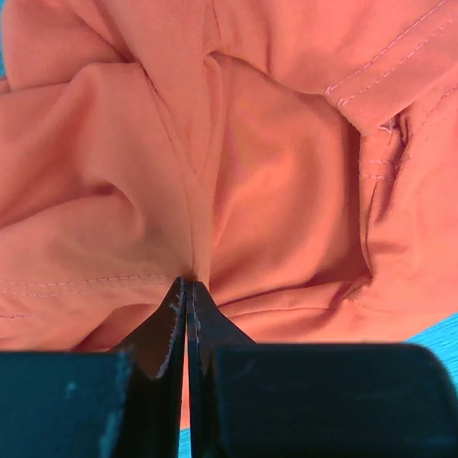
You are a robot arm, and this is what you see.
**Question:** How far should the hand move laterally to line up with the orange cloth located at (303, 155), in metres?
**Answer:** Should be 0.046 metres right.

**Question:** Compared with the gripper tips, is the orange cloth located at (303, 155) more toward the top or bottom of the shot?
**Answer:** The orange cloth located at (303, 155) is nearer the top of the shot than the gripper tips.

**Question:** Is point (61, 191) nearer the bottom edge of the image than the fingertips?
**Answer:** No.

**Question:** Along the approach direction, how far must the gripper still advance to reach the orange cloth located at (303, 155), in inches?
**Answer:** Something like 1.7 inches.

